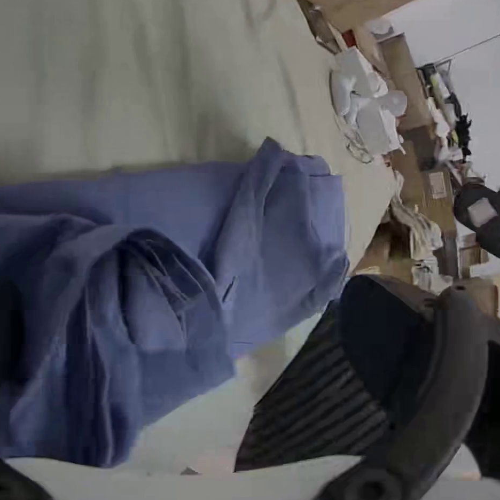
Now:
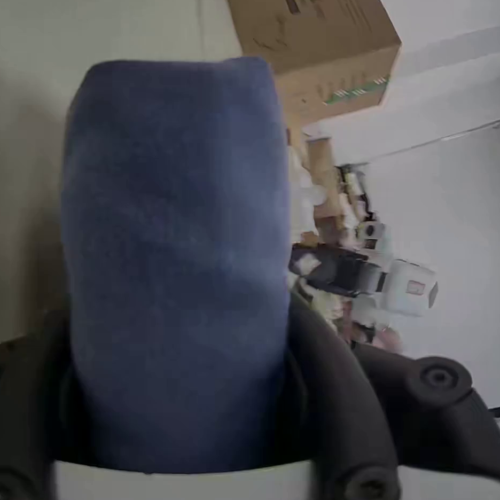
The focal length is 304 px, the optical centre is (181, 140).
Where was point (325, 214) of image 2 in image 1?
[413, 124]
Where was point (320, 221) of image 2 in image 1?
[409, 133]
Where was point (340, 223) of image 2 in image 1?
[432, 132]
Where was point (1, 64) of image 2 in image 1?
out of view
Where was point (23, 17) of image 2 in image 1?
out of view
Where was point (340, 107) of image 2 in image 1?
out of view
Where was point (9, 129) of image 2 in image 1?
out of view
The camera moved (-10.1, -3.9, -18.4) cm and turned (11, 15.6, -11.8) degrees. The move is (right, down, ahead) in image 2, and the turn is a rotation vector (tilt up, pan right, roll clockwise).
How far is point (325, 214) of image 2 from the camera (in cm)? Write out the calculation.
Match in image 1: (413, 124)
Lens distortion: too large to triangulate
Depth ≈ 174.6 cm
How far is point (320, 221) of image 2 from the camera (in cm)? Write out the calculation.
Match in image 1: (409, 133)
Lens distortion: too large to triangulate
Depth ≈ 175.9 cm
